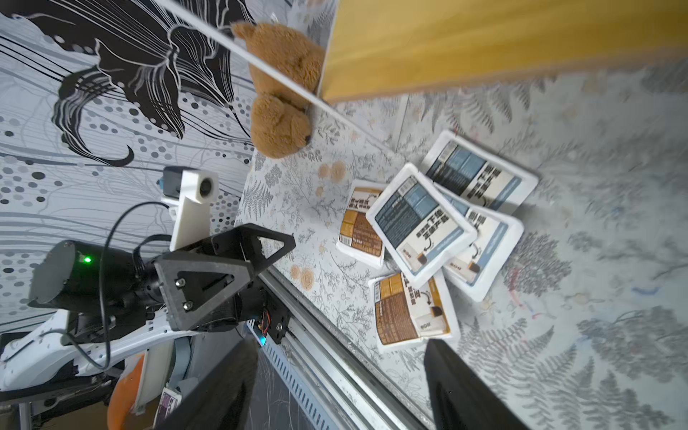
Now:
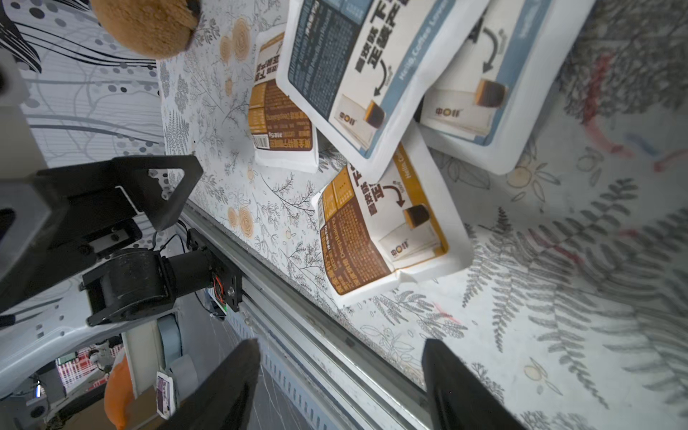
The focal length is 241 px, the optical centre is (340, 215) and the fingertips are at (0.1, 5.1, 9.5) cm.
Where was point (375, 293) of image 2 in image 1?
[402, 348]
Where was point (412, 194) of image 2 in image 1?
[434, 300]
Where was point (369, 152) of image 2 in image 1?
[416, 273]
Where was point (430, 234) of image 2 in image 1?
[441, 322]
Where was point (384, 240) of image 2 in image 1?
[418, 319]
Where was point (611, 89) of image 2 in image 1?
[519, 281]
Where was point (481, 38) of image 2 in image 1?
[472, 247]
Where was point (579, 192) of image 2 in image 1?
[507, 319]
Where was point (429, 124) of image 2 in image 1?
[446, 268]
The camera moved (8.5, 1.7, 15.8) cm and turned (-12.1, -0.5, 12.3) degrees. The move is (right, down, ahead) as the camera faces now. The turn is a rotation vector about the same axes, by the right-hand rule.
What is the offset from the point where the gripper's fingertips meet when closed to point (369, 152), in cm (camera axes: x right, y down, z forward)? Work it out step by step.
Same point in image 1: (416, 273)
Lens distortion: small
With the camera's turn undone = (416, 273) rotated by (12.1, 0.5, -12.3) degrees = (422, 204)
Shift in x = 422 − 369 = 53 px
Pixels from centre = 422 − 340 = 82 px
Depth = (focal length × move right − pixels from centre × move ahead) ÷ shift = (241 × 8.5 − 82 × 15.8) ÷ 53 = (2048.5 − 1295.6) ÷ 53 = 752.9 ÷ 53 = 14.2 cm
Right of the camera ≈ 1.7 cm
Down from the camera ≈ -3.4 cm
From the fingertips = (right, down, depth) − fingertips = (1.7, -3.4, 14.2) − (0.1, 5.1, 9.5) = (1.6, -8.5, 4.7) cm
Between the fingers? no
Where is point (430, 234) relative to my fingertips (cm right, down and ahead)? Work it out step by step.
Same point in image 1: (441, 322)
Lens distortion: small
With the camera's turn undone = (441, 322) rotated by (12.1, 0.5, -12.3) degrees = (452, 244)
Shift in x = 452 − 430 = 22 px
Pixels from centre = 452 − 340 = 112 px
Depth = (focal length × move right − pixels from centre × move ahead) ÷ shift = (241 × 8.5 − 112 × 15.8) ÷ 22 = (2048.5 − 1769.6) ÷ 22 = 278.9 ÷ 22 = 12.7 cm
Right of the camera = (x − centre x) × depth ÷ focal length = (430 − 340) × 12.7 ÷ 241 = 4.7 cm
Down from the camera = (y − centre y) × depth ÷ focal length = (234 − 215) × 12.7 ÷ 241 = 1.0 cm
From the fingertips = (right, down, depth) − fingertips = (4.7, 1.0, 12.7) − (0.1, 5.1, 9.5) = (4.6, -4.1, 3.2) cm
Between the fingers? no
